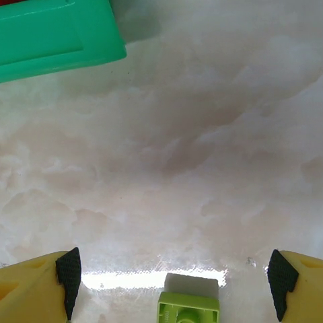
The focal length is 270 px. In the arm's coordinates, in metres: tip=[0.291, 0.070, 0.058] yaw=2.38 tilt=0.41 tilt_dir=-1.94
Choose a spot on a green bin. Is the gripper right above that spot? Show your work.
Green bin: at (30, 40)
Spot straight below the gripper: (188, 222)
Gap right in the picture ≈ -0.058 m
Gap up in the picture ≈ 0.084 m
Picture right, in the arm's axes = (cos(yaw), sin(yaw)) = (cos(2.38), sin(2.38)) = (-0.724, 0.690)
Picture up, in the arm's axes = (-sin(yaw), cos(yaw)) = (-0.690, -0.724)
Move = gap right × picture right + gap up × picture up = -0.058 × (-0.724, 0.690) + 0.084 × (-0.690, -0.724) = (-0.016, -0.101) m
Target = tip + move = (0.291, 0.070) + (-0.016, -0.101) = (0.275, -0.031) m
Length of the move = √((-0.016)² + (-0.101)²) = 0.102 m
Lined up (within 0.02 m)? 0.102 ≥ 0.02, so no
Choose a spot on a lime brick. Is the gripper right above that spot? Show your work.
Lime brick: at (188, 308)
Spot straight below the gripper: (188, 222)
Gap right in the picture ≈ 0.001 m
Gap up in the picture ≈ -0.045 m
Picture right, in the arm's axes = (cos(yaw), sin(yaw)) = (cos(2.38), sin(2.38)) = (-0.724, 0.690)
Picture up, in the arm's axes = (-sin(yaw), cos(yaw)) = (-0.690, -0.724)
Move = gap right × picture right + gap up × picture up = 0.001 × (-0.724, 0.690) + (-0.045) × (-0.690, -0.724) = (0.030, 0.033) m
Target = tip + move = (0.291, 0.070) + (0.030, 0.033) = (0.321, 0.103) m
Length of the move = √(0.030² + 0.033²) = 0.045 m
Lined up (within 0.02 m)? 0.045 ≥ 0.02, so no
